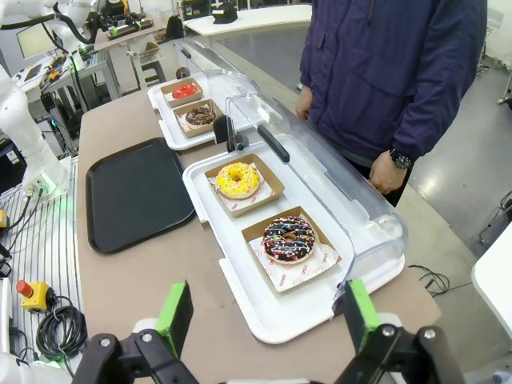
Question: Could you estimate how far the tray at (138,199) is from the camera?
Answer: Its depth is about 68.9 cm.

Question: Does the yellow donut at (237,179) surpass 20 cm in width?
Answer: No

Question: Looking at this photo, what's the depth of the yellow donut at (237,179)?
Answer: 64.2 cm.

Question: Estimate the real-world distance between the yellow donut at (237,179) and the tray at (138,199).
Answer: I get 25.8 cm.

